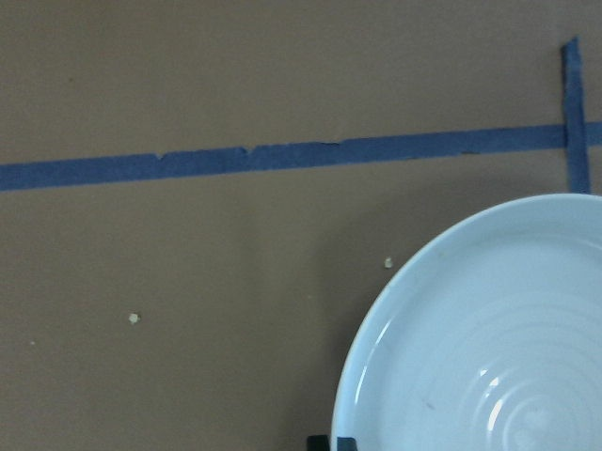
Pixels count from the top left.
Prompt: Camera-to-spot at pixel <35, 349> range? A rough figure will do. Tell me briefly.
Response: 6 inches from the camera.

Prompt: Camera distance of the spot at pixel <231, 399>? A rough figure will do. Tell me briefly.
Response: Around 7 inches.

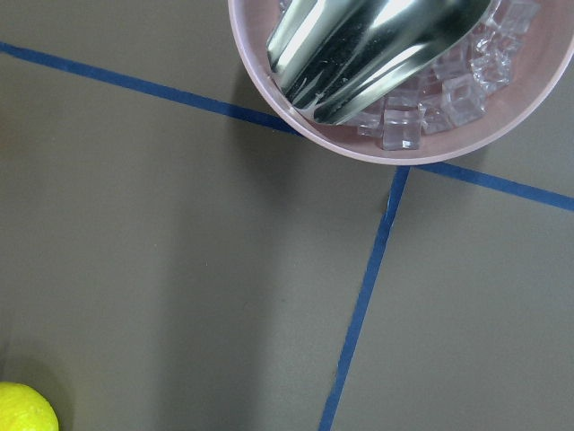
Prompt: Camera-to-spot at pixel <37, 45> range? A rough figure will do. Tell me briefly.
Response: 14 inches from the camera.

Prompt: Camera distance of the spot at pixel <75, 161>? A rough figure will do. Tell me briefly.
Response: Around 14 inches.

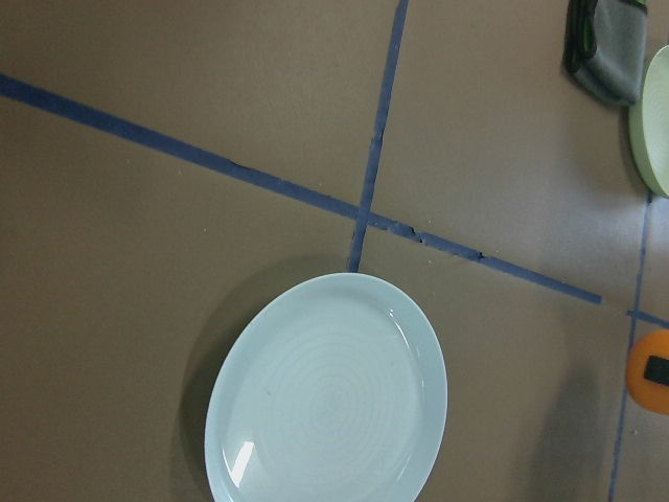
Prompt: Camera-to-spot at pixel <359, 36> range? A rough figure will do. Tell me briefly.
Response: 12 inches from the camera.

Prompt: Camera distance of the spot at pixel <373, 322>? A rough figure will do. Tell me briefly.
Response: Around 13 inches.

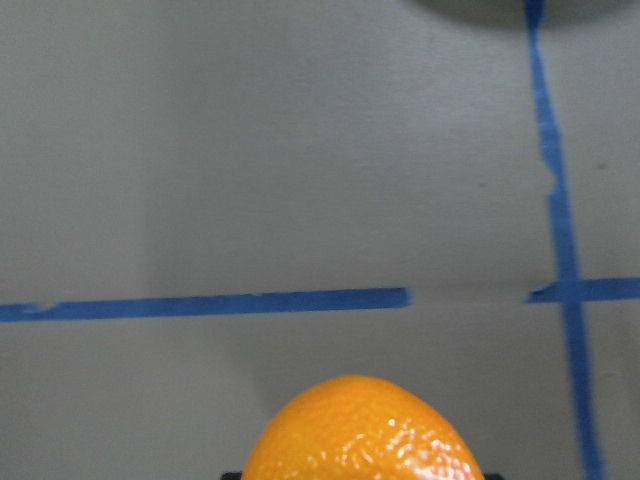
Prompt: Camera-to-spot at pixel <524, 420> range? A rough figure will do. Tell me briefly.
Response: 8 inches from the camera.

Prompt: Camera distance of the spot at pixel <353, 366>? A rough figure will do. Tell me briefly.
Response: Around 9 inches.

